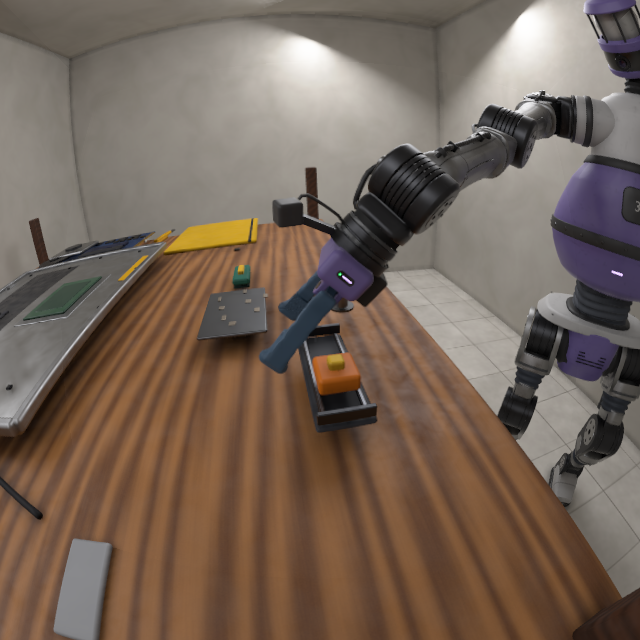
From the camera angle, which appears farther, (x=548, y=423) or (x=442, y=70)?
(x=442, y=70)

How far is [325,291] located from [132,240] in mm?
1540

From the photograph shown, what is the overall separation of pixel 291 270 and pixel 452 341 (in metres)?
1.352

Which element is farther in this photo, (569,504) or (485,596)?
(569,504)

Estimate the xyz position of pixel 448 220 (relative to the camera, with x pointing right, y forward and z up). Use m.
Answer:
(1.153, 2.710, 0.893)

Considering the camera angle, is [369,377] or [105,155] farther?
[105,155]

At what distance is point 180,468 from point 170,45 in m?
2.969

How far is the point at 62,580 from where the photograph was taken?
0.205 metres

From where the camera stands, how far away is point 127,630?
7.04 inches

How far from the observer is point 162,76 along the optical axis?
1.919 metres

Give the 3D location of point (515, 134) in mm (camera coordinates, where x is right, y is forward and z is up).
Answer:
(302, 389, 286)

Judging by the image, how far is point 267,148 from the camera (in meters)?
2.385

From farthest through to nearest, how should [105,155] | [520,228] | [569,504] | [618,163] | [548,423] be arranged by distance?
1. [105,155]
2. [520,228]
3. [548,423]
4. [569,504]
5. [618,163]

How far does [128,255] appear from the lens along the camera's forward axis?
1.155m

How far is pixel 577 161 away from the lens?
3.991 ft

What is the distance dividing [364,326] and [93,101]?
2.954m

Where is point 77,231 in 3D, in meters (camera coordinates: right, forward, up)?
(-2.064, 2.203, 0.753)

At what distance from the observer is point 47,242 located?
1.775m

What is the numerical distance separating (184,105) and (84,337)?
2.374 meters

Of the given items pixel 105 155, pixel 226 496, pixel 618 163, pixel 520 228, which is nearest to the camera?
pixel 226 496

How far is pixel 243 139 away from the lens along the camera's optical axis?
2315 millimetres

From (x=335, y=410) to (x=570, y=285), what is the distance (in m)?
1.777

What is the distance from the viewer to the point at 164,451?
404mm
